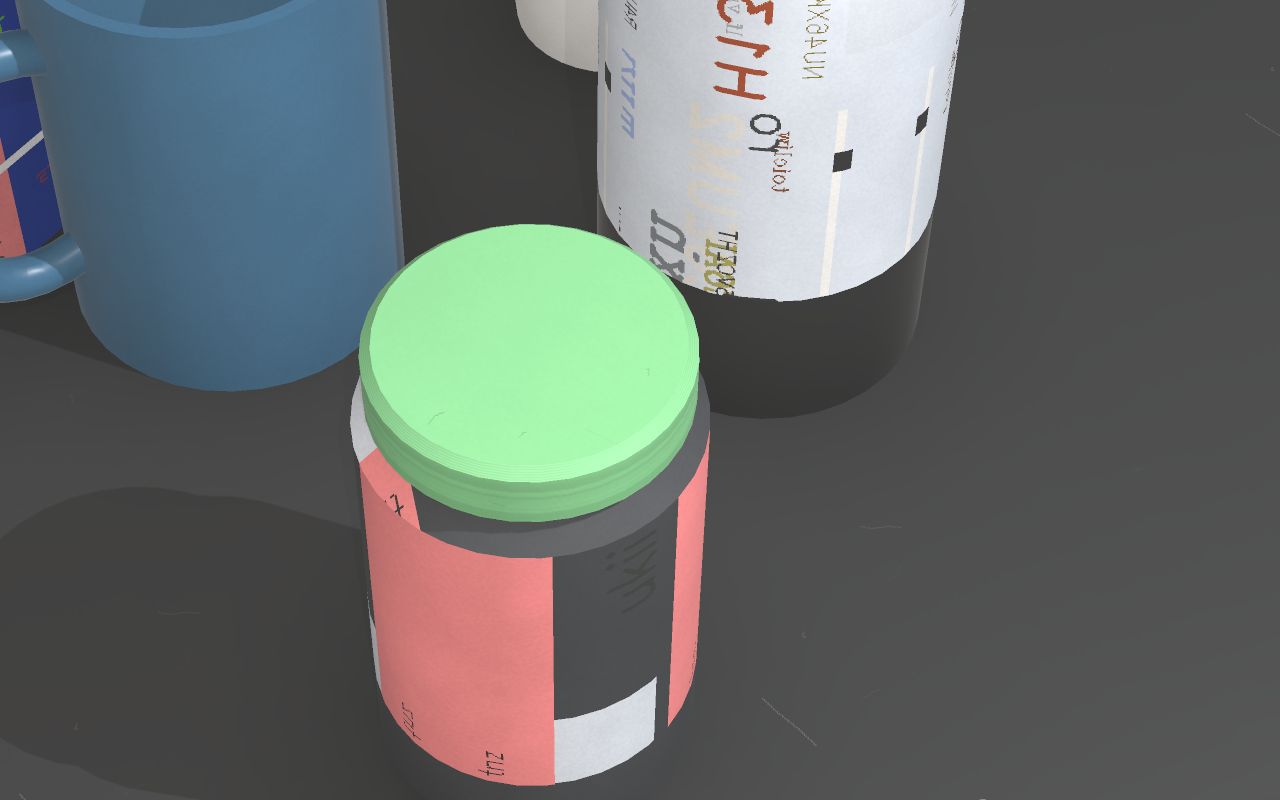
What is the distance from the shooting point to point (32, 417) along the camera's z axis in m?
0.617

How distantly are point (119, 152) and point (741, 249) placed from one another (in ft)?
0.431

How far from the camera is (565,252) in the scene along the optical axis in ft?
1.609

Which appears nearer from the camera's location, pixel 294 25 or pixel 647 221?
pixel 294 25

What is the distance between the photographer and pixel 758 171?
0.559m

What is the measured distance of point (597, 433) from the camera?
46.4cm

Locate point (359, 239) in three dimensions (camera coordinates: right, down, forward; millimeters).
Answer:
(-62, -36, 607)

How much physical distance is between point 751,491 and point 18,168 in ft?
0.602

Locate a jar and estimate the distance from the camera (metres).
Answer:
(532, 515), 0.467 metres

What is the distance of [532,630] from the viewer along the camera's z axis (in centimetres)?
48.9

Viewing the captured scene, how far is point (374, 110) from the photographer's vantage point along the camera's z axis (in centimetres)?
58.9

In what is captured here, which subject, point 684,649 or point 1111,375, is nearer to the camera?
point 684,649

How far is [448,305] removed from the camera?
1.581ft

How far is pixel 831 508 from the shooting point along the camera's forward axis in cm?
60.4

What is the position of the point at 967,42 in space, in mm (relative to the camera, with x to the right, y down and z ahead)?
(84, -92, 701)

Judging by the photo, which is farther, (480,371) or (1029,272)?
(1029,272)

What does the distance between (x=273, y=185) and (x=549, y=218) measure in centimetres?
10.0

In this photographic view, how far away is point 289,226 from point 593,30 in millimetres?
124
